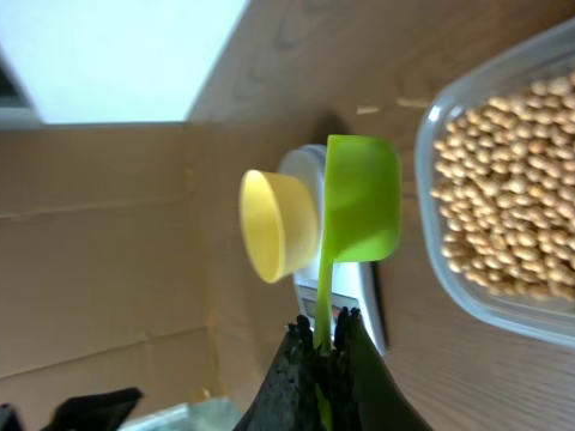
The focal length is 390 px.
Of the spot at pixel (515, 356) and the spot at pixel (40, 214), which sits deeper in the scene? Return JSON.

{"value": "spot at pixel (40, 214)"}

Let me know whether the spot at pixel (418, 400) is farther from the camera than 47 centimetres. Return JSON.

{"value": false}

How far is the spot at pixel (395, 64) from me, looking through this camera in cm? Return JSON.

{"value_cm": 31.2}

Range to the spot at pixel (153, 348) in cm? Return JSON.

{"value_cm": 111.3}

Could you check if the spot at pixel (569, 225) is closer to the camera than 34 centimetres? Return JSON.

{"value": true}

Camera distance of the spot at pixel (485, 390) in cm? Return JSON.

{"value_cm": 27.0}

